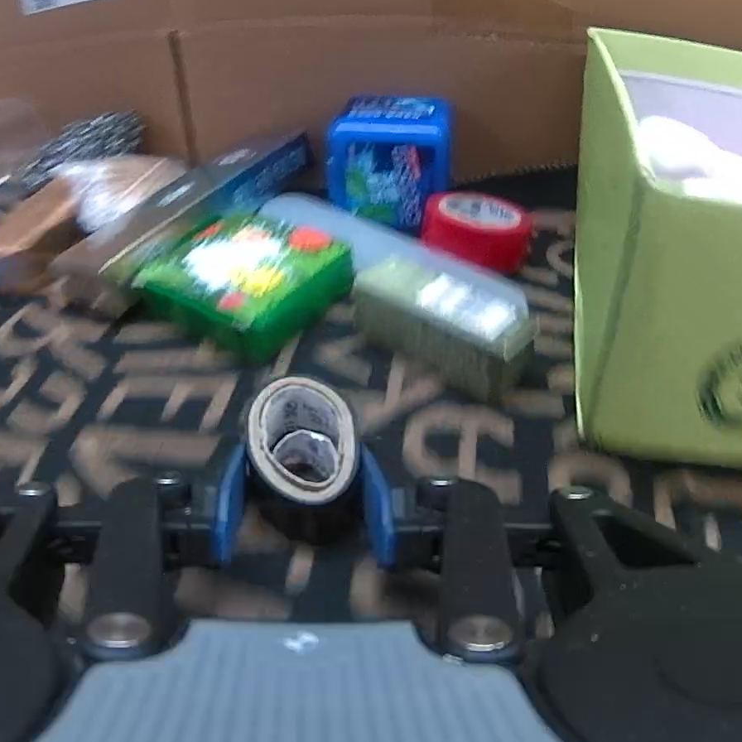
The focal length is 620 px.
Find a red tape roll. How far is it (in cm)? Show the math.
Position in the image: (476, 231)
Opposite edges: (423, 211), (530, 245)
Size in pixels = √((530 - 423)² + (245 - 211)²) = 112 px
Real size ≈ 4.7 cm
Distance from the camera = focal length · real size / size in pixels = 620 · 4.7 / 112 = 26.0 cm
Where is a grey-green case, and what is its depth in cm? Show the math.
Position in the image: (443, 314)
Opposite edges: (356, 275), (525, 366)
Size in pixels = √((525 - 356)² + (366 - 275)²) = 192 px
Real size ≈ 6.4 cm
Distance from the camera = focal length · real size / size in pixels = 620 · 6.4 / 192 = 20.7 cm
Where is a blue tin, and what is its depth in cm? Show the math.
Position in the image: (389, 161)
Opposite edges: (324, 161), (449, 167)
Size in pixels = √((449 - 324)² + (167 - 161)²) = 125 px
Real size ≈ 5.6 cm
Distance from the camera = focal length · real size / size in pixels = 620 · 5.6 / 125 = 27.8 cm
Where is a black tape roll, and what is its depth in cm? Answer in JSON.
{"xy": [302, 455], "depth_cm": 14.0}
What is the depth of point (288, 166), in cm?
30.9
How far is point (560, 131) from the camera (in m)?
0.284
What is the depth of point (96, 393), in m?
0.207
